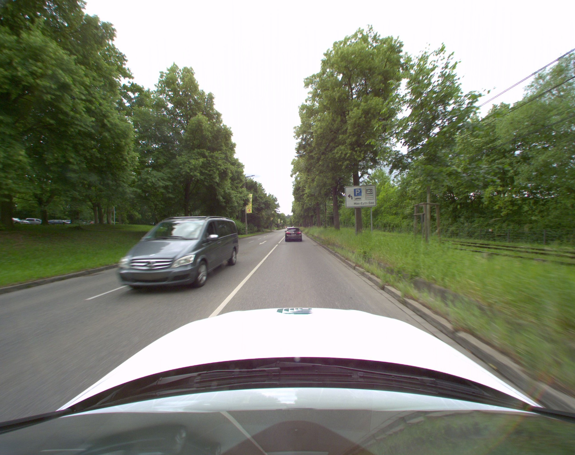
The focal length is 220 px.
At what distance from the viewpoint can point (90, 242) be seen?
13258 mm

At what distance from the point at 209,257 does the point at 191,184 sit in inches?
699

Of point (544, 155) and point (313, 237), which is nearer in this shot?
point (544, 155)

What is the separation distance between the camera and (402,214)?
39397 mm

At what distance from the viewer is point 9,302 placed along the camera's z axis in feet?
16.5

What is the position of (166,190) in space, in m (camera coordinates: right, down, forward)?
(-10.19, -2.85, 17.47)

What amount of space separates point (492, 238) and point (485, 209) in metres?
6.96

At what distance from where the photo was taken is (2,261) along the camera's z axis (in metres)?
8.08

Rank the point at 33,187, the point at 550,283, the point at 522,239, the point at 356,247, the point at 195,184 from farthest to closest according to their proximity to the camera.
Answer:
the point at 195,184 > the point at 522,239 > the point at 33,187 > the point at 356,247 > the point at 550,283

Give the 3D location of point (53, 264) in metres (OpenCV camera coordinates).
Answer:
(-9.61, 1.53, 8.69)

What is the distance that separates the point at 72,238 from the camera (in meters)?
13.0

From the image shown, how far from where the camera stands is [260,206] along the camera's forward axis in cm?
4612

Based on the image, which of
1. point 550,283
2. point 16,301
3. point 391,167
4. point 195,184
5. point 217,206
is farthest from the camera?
point 217,206

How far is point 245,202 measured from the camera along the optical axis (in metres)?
33.5

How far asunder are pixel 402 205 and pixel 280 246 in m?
31.1

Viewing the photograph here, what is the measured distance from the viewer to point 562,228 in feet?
49.0

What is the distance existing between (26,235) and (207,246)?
12294 mm

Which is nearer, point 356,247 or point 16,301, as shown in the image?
point 16,301

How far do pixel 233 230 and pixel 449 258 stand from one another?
24.8 feet

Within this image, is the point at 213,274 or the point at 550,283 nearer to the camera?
the point at 550,283

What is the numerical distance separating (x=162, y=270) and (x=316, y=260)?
19.9 feet

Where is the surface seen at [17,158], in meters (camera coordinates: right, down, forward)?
(-11.09, -2.68, 8.71)

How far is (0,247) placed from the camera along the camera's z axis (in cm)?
939
